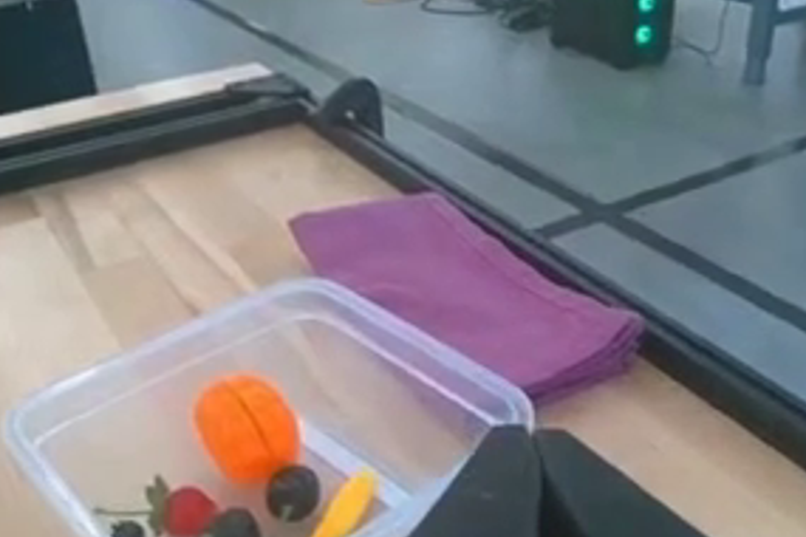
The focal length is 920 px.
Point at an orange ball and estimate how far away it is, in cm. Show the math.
Pixel: (247, 428)
Edges: (219, 382), (275, 471)
Apparent size = sqrt((275 - 219)^2 + (471 - 382)^2) = 105 px
Actual size: about 4.9 cm
Distance = focal length * actual size / apparent size = 920 * 4.9 / 105 = 42.9 cm
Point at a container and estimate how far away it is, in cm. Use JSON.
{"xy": [400, 405], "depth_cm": 46.1}
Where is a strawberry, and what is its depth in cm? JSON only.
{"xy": [185, 510], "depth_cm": 39.7}
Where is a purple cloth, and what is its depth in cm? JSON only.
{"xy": [405, 250], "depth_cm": 59.9}
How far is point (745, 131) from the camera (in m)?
2.98
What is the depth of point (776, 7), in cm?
319.4
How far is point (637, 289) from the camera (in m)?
2.21
